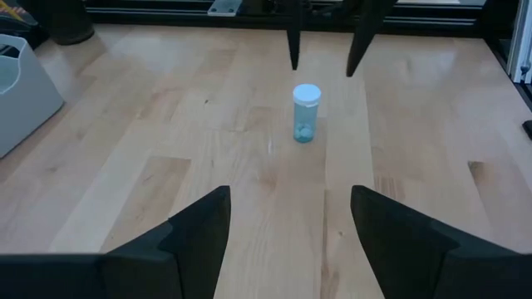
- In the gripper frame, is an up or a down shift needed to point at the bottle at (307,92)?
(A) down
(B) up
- (B)
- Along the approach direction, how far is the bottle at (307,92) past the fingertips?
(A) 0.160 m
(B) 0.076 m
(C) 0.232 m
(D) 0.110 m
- (A)
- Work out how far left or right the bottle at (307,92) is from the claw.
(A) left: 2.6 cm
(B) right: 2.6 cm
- (B)
